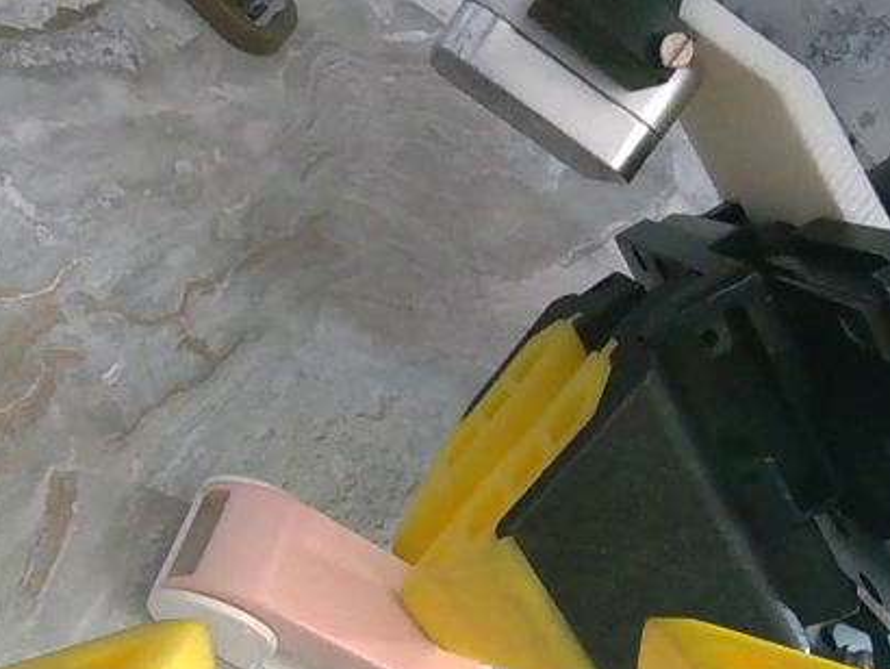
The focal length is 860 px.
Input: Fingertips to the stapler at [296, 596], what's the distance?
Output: Around 0.067 m.
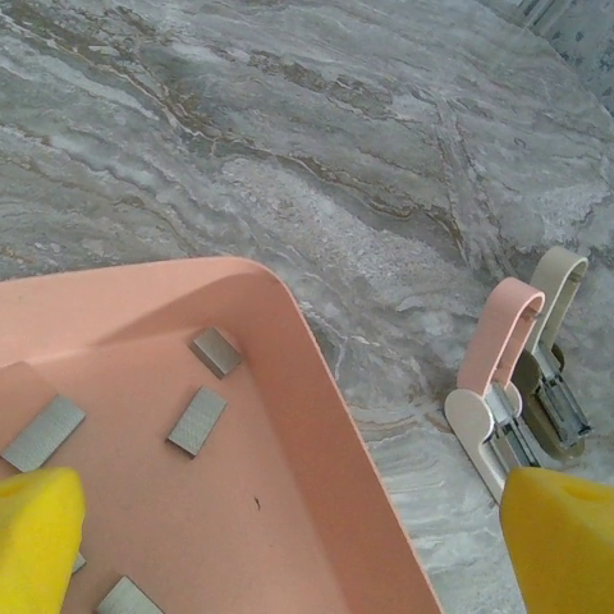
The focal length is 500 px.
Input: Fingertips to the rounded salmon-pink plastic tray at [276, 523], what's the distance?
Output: Around 0.106 m.
